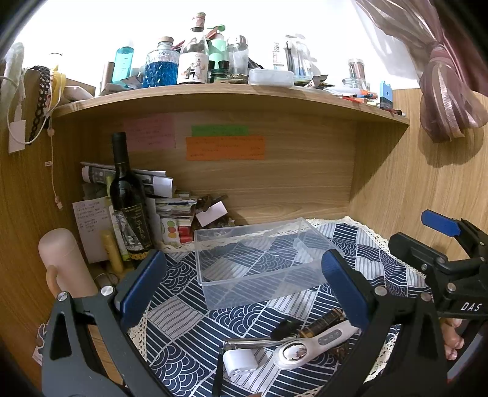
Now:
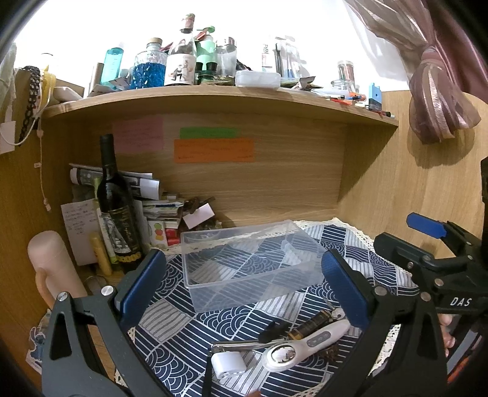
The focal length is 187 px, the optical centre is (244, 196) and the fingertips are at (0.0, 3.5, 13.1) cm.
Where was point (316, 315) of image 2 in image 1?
[327, 313]
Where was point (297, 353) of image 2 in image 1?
[308, 351]
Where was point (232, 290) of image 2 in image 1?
[244, 288]
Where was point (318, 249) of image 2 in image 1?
[330, 247]
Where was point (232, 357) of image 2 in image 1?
[243, 355]
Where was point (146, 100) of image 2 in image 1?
[158, 98]
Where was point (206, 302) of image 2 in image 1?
[218, 299]
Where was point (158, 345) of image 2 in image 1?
[169, 342]
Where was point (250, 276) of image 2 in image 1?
[262, 274]
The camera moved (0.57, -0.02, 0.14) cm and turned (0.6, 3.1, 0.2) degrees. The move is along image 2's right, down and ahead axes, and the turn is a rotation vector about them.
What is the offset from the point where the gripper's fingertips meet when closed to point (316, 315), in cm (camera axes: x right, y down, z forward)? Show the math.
Match in image 1: (327, 313)
Lens distortion: too large to triangulate
Depth by eye ≈ 24.1 cm
Right of the camera ≈ 11.7 cm
Down from the camera ≈ 19.1 cm
Offset = (right, down, depth) - fingertips = (11.7, 19.1, 24.1) - (0.0, 3.5, 13.1) = (11.7, 15.6, 11.0) cm
Is that point where the fingertips would close? no
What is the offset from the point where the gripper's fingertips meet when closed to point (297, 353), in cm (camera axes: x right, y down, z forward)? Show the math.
Match in image 1: (308, 351)
Lens distortion: too large to triangulate
Depth by eye ≈ 16.4 cm
Right of the camera ≈ 6.7 cm
Down from the camera ≈ 19.4 cm
Offset = (right, down, depth) - fingertips = (6.7, 19.4, 16.4) - (0.0, 3.5, 13.1) = (6.7, 15.9, 3.3) cm
Is that point where the fingertips would close? no
